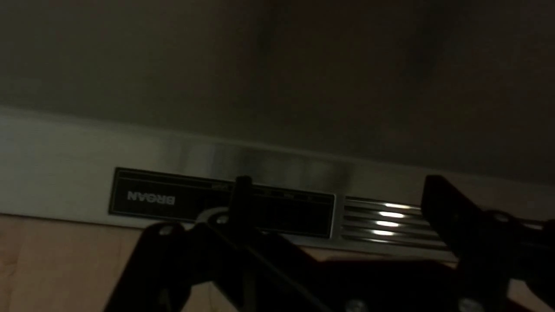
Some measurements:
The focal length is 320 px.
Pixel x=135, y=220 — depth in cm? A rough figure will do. 20cm
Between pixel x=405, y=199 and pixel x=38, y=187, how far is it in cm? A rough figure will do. 24cm
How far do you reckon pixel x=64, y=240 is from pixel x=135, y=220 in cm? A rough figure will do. 4cm
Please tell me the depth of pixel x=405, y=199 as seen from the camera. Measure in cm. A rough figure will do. 22cm
